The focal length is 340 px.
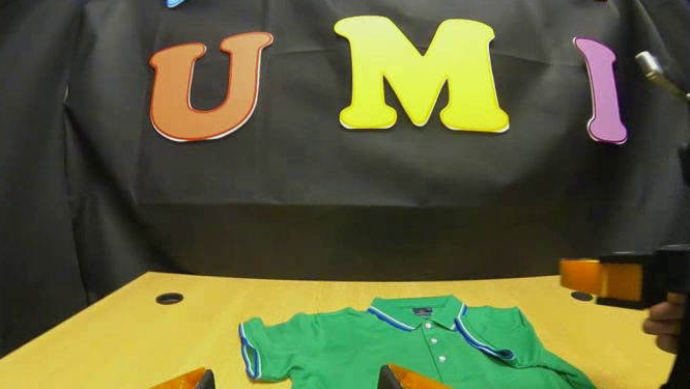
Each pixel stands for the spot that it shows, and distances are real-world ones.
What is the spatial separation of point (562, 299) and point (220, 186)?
718 millimetres

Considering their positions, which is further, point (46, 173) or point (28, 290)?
point (46, 173)

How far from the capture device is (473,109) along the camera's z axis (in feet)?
2.01

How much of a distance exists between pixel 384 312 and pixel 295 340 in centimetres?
15.6

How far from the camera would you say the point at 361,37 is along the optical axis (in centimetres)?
62.9

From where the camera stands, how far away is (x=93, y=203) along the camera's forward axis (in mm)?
650

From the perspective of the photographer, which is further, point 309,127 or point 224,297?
point 309,127

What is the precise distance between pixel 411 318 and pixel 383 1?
28.58 inches

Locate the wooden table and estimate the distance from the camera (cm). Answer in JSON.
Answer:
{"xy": [76, 366], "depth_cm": 24.8}

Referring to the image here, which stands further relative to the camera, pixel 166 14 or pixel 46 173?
pixel 166 14

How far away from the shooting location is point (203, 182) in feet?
2.10

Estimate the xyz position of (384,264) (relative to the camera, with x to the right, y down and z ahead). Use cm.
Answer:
(8.1, 15.3, 64.0)

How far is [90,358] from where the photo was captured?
10.79 inches

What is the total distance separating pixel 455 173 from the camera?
0.61 meters

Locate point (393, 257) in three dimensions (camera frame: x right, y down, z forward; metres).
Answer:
(0.097, 0.138, 0.637)

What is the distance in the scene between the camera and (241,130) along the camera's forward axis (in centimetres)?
64.3

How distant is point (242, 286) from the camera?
0.59 m

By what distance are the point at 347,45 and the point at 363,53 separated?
0.04 meters
